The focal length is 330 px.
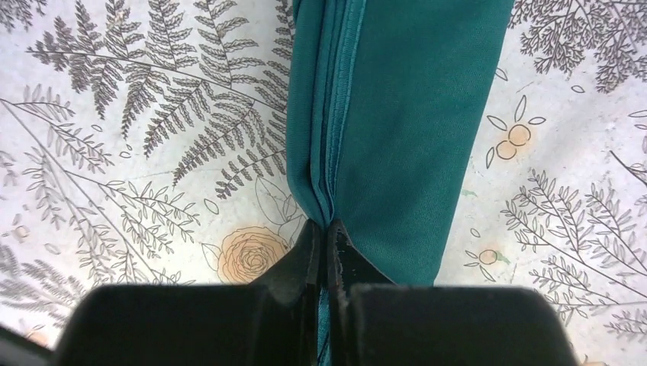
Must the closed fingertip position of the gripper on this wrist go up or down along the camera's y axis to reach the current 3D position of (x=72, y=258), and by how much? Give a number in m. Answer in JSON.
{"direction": "down", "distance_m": 0.019}

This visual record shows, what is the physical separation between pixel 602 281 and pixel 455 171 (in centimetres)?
9.5

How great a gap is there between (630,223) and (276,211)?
16.4 cm

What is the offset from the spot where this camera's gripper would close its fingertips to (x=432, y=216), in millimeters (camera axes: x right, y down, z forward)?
(49, -5, 0)

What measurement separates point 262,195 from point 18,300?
0.496 feet

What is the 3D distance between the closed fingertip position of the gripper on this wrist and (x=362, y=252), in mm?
23

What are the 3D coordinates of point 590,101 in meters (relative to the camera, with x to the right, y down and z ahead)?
(0.111, -0.036, 0.137)

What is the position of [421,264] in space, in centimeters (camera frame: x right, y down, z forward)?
(4.5, 3.7, 15.5)

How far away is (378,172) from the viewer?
0.482 feet

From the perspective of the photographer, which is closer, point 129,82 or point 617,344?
point 129,82

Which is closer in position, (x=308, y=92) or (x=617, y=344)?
(x=308, y=92)

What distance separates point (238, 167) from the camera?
152mm

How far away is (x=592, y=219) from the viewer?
151mm

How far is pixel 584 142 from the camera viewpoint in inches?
5.58

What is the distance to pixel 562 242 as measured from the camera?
0.15m

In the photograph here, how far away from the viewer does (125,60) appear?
142 millimetres

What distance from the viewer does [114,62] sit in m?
0.14

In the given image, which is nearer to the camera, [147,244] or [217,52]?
[217,52]

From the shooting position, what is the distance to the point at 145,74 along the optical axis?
143 millimetres

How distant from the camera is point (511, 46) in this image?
13.3 centimetres

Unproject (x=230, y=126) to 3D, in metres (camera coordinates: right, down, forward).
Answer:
(-0.043, -0.027, 0.147)

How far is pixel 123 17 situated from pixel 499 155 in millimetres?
171

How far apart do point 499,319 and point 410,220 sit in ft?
0.40

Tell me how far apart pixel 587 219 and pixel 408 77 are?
4.21 inches

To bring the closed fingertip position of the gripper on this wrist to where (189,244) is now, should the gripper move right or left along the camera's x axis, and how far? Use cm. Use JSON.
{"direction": "left", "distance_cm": 6.8}
